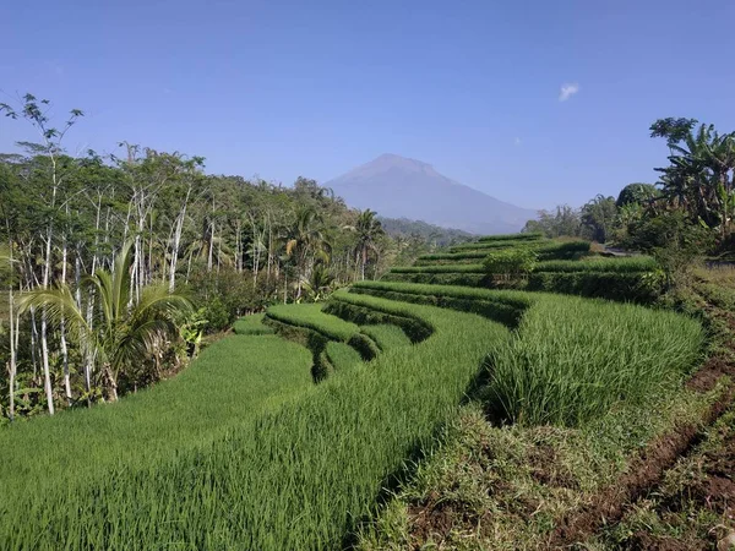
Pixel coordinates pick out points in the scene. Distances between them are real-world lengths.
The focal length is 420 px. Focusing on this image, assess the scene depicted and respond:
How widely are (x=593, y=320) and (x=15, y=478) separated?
25.7 feet

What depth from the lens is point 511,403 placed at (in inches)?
151

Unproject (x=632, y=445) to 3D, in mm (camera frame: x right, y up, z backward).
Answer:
(2170, -1388, -3467)

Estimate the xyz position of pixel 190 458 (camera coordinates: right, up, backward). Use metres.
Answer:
(-1.34, -1.38, -3.20)

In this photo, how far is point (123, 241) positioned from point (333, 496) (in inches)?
422

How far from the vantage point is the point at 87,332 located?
881 cm

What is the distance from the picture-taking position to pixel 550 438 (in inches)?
132

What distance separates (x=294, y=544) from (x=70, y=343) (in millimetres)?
10336

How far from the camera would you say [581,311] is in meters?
6.96

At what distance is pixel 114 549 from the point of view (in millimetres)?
2234

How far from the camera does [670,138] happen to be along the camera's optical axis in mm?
27031

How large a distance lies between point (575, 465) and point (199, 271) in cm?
2298

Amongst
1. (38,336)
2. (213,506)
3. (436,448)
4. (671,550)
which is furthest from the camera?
(38,336)

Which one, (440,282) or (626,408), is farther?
(440,282)

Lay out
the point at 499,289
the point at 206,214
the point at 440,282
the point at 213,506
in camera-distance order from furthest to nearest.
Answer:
the point at 206,214
the point at 440,282
the point at 499,289
the point at 213,506

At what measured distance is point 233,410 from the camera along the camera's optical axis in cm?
793

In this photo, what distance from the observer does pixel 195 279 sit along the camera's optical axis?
69.8ft

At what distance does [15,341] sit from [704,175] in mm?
30274

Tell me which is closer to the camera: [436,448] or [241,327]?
[436,448]

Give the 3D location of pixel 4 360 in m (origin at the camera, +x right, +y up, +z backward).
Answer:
(-8.59, -2.01, -10.02)

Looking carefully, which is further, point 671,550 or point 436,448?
point 436,448

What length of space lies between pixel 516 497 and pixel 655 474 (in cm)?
118

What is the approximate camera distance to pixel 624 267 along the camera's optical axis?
34.0ft
